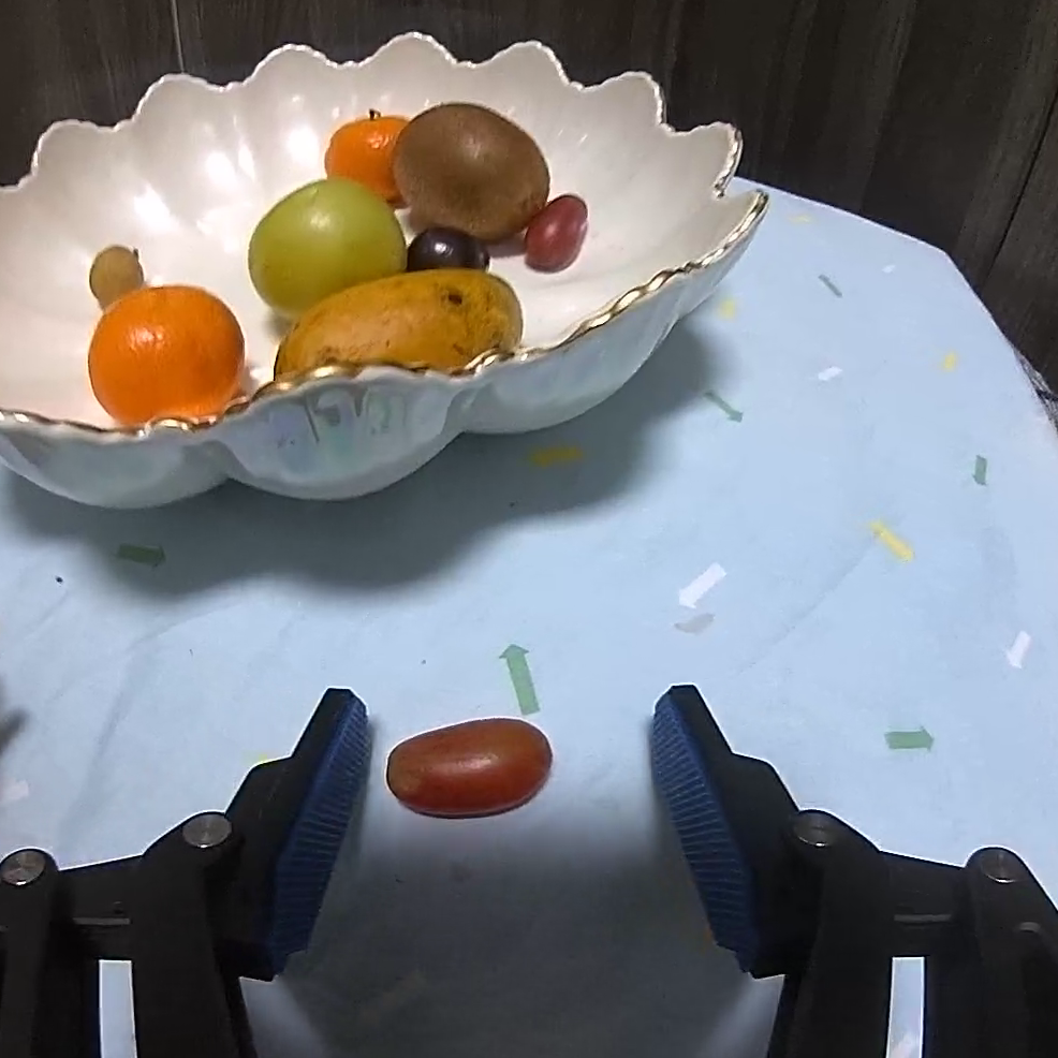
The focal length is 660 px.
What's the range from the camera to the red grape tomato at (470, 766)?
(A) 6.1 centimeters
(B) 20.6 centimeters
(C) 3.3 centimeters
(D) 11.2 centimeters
(D) 11.2 centimeters

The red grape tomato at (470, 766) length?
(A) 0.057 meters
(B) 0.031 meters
(B) 0.031 meters

